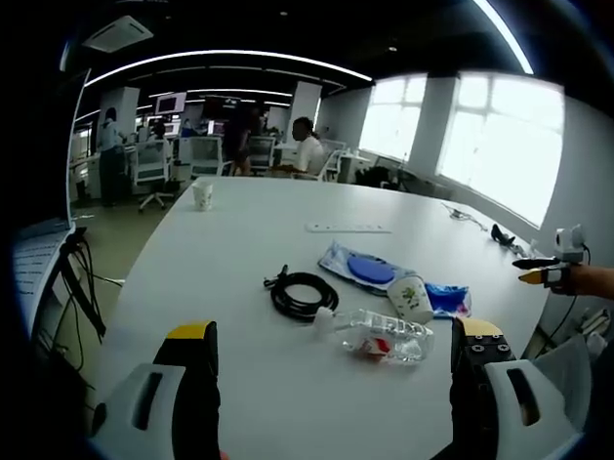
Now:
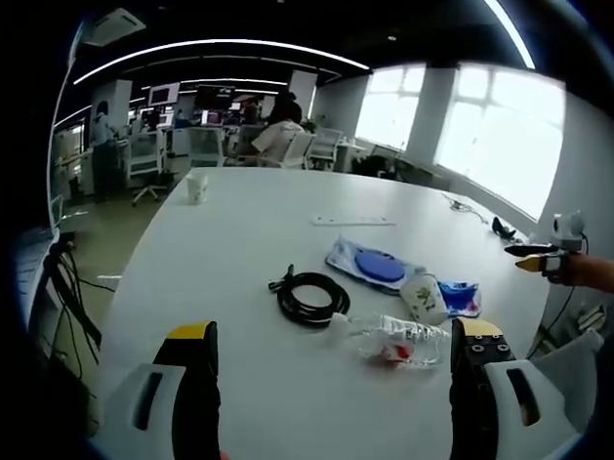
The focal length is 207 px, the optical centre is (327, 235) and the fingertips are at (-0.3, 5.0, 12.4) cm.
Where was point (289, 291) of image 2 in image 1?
[282, 289]
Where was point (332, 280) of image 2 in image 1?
[323, 280]
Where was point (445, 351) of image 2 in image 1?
[427, 347]
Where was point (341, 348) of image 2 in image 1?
[327, 342]
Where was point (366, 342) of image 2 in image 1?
[350, 336]
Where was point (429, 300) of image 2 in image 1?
[414, 299]
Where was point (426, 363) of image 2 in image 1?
[409, 359]
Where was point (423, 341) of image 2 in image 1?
[403, 336]
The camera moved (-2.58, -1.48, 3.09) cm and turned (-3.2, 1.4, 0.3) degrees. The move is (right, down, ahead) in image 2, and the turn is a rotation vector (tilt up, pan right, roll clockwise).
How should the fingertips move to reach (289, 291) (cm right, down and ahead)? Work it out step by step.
In image 1: (282, 289)
Lens distortion: small
Without the rotation = (282, 289) rotated by (3.2, -1.4, -0.3) degrees = (278, 277)
Disparity in y = 277 - 291 = -14 px
Pixels from centre = 277 - 235 = 42 px
Depth = (focal length × move down - pixels from centre × move ahead) / disparity = (207 × (-1.48) - 42 × 3.09) / (-14) = (-306.36 - 129.78) / (-14) = -436.14 / (-14) = 31.2 cm
Right of the camera ≈ -6.0 cm
Down from the camera ≈ 8.8 cm
From the fingertips = (right, down, depth) - fingertips = (-6.0, 8.8, 31.2) - (-0.3, 5.0, 12.4) = (-5.7, 3.8, 18.8) cm
Between the fingers? no
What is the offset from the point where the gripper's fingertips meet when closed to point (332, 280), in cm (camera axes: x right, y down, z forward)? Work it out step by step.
In image 1: (323, 280)
Lens distortion: small
Without the rotation = (323, 280) rotated by (3.2, -1.4, -0.3) degrees = (318, 268)
Disparity in x = 318 - 332 = -14 px
Pixels from centre = 318 - 327 = -9 px
Depth = (focal length × move right - pixels from centre × move ahead) / disparity = (207 × (-2.58) - (-9) × 3.09) / (-14) = (-534.06 - (-27.81)) / (-14) = -506.25 / (-14) = 36.2 cm
Right of the camera ≈ 0.8 cm
Down from the camera ≈ 8.0 cm
From the fingertips = (right, down, depth) - fingertips = (0.8, 8.0, 36.2) - (-0.3, 5.0, 12.4) = (1.1, 3.0, 23.8) cm
Between the fingers? no
